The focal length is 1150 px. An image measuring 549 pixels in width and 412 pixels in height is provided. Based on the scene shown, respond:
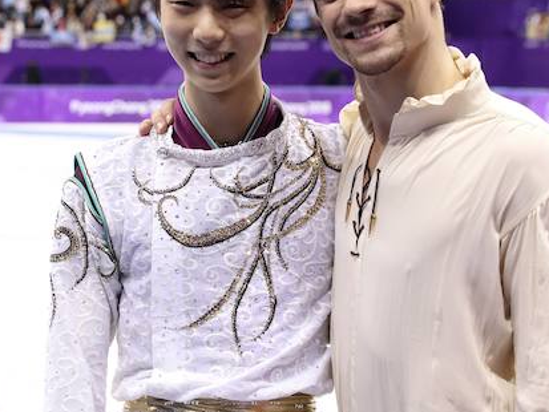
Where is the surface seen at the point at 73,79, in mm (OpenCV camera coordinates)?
(-3707, -2349, 21071)

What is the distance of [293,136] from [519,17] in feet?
73.8

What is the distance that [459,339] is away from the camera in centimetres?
166

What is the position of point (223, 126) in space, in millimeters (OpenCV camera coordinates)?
(-78, -121, 1761)

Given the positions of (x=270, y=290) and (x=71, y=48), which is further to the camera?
(x=71, y=48)

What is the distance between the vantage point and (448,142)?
1.71m

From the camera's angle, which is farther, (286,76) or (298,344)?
(286,76)

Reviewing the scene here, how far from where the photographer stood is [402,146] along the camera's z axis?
5.75 feet

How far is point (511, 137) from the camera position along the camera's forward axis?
167 cm

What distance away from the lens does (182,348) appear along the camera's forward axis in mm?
1655

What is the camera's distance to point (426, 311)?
1.67 meters

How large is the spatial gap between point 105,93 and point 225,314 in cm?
1809

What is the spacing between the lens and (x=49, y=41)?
68.7ft

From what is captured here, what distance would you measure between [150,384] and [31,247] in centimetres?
558

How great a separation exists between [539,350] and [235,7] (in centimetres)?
65

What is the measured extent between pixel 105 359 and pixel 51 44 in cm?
1988

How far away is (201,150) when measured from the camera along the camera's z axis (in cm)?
173

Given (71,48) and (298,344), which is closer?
(298,344)

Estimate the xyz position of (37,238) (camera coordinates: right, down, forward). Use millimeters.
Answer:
(-1544, 211, 7395)

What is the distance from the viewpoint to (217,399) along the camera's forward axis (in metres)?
1.64

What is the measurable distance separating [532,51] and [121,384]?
21.8m
